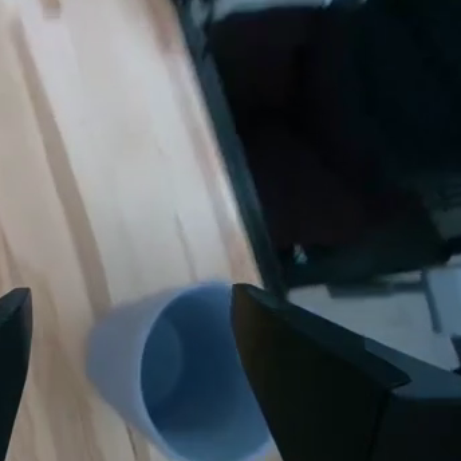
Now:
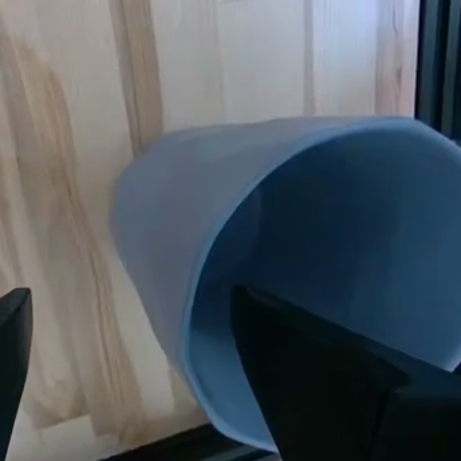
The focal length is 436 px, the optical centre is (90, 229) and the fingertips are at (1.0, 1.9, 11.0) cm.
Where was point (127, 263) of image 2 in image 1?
[102, 390]
